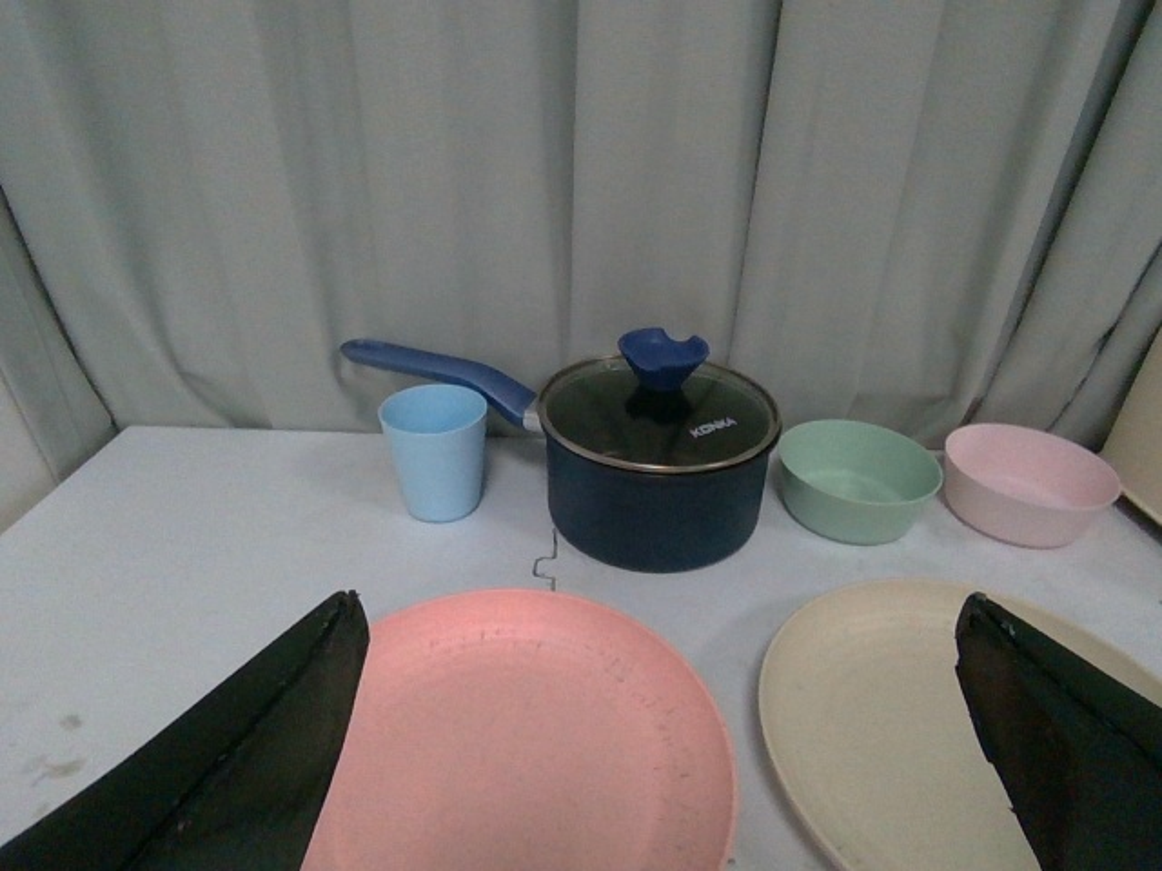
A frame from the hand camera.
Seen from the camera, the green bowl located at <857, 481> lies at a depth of 0.60 m.
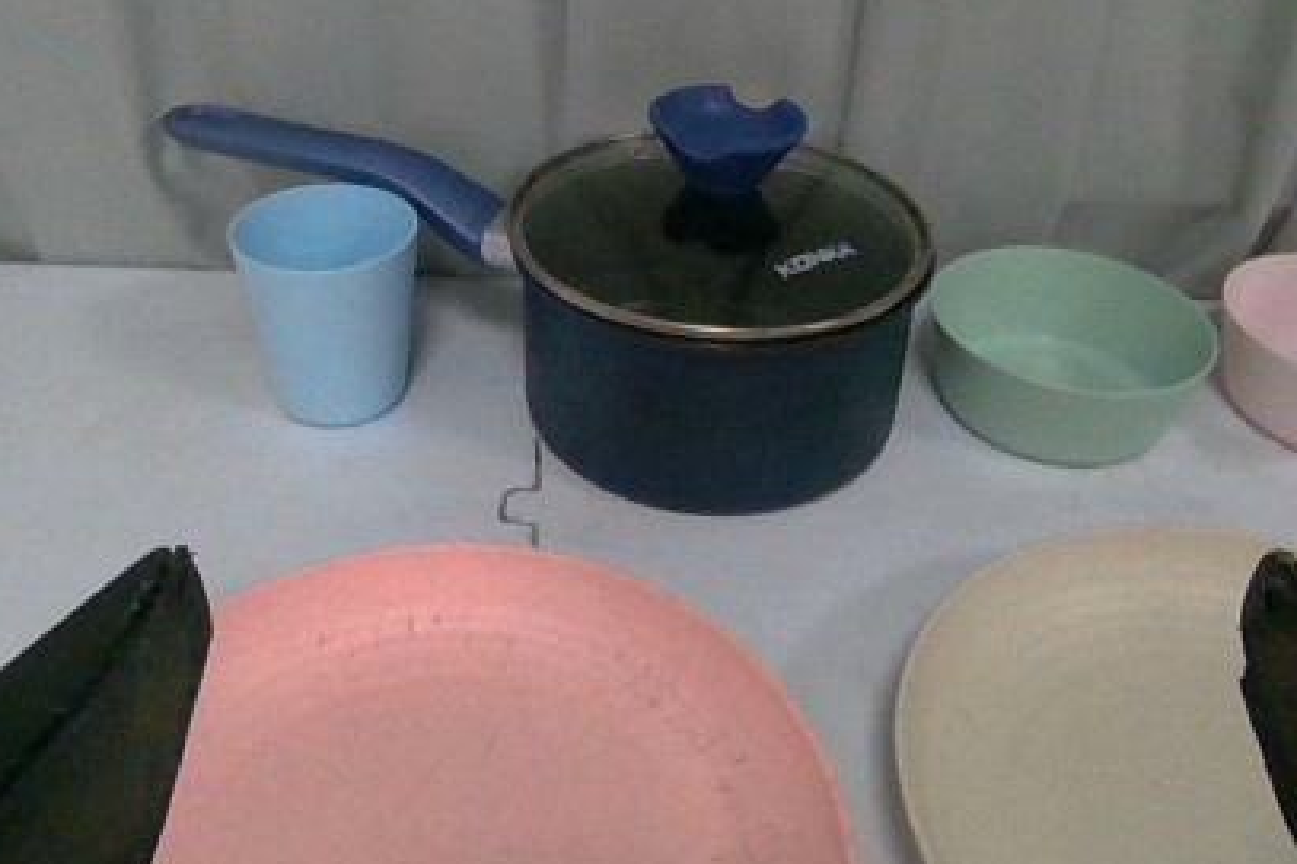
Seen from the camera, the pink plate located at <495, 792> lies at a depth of 0.39 m.
